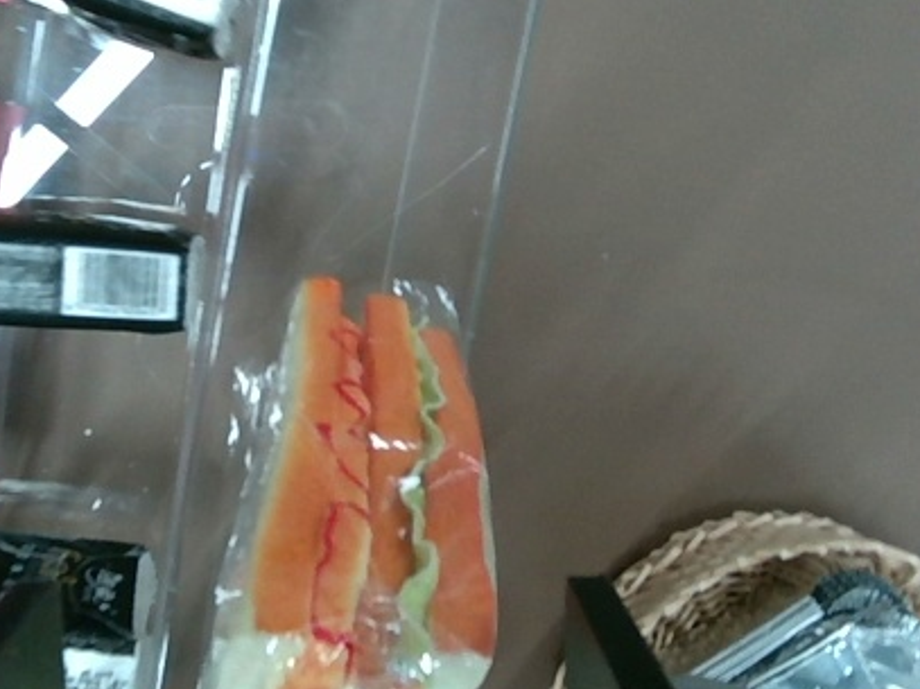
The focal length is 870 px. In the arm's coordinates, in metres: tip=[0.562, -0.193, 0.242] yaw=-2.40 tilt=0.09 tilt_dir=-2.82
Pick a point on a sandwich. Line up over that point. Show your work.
Sandwich: at (362, 525)
Spot straight below the gripper: (320, 556)
Gap right in the picture ≈ 0.009 m
Gap up in the picture ≈ 0.001 m
Picture right, in the arm's axes = (cos(yaw), sin(yaw)) = (cos(-2.40), sin(-2.40)) = (-0.737, -0.675)
Picture up, in the arm's axes = (-sin(yaw), cos(yaw)) = (0.675, -0.737)
Move = gap right × picture right + gap up × picture up = 0.009 × (-0.737, -0.675) + 0.001 × (0.675, -0.737) = (-0.006, -0.007) m
Goal = tip + move = (0.562, -0.193) + (-0.006, -0.007) = (0.556, -0.200) m
Length of the move = √((-0.006)² + (-0.007)²) = 0.009 m
Lined up before the move (within 0.02 m)? 0.009 < 0.02, so yes
